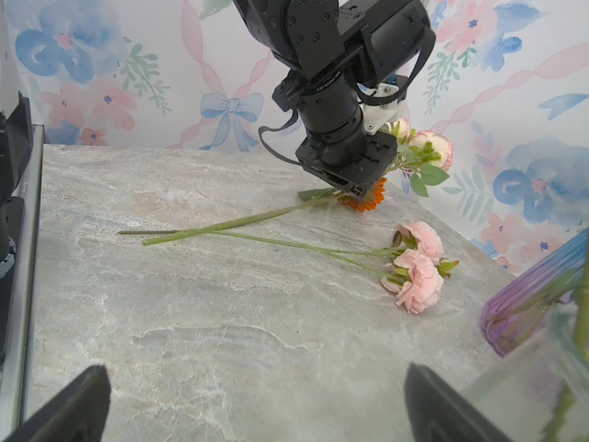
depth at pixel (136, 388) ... 24.0 centimetres
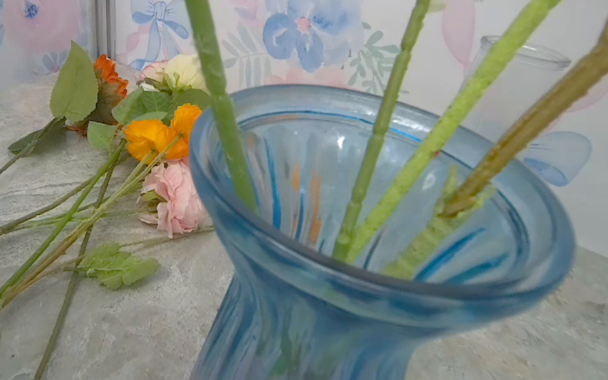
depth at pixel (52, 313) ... 30.9 centimetres
